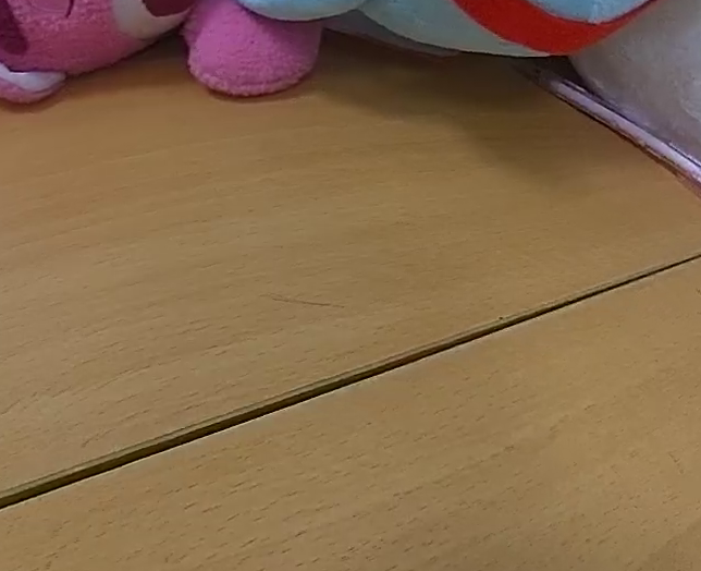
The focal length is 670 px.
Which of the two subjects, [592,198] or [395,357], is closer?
[395,357]

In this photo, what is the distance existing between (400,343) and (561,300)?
0.055 metres

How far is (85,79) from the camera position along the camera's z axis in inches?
9.82

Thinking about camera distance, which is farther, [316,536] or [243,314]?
[243,314]

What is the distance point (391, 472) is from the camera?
0.423ft

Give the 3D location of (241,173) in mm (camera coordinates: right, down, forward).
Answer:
(-32, -35, 203)

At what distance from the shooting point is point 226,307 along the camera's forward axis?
0.157 m

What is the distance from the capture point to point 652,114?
0.290m

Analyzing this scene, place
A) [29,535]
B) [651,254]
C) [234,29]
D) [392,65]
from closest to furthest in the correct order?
[29,535] < [651,254] < [234,29] < [392,65]

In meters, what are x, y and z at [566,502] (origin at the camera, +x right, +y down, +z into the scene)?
(0.047, 0.042, 0.131)

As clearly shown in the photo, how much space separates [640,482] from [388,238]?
0.092 meters

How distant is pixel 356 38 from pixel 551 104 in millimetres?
95

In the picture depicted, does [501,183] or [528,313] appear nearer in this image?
[528,313]

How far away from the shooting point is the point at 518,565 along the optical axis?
0.118 metres

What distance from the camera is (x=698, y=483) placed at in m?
0.142

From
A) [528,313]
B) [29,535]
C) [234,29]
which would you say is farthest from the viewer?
[234,29]

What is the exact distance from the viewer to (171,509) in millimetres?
114

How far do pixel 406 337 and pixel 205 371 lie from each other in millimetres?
49

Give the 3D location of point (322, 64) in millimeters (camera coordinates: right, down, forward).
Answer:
(-8, -96, 281)

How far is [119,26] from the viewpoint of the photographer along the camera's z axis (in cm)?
23.6

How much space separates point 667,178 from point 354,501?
213 millimetres

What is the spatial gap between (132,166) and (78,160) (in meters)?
0.018

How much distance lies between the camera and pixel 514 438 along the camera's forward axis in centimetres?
14.1
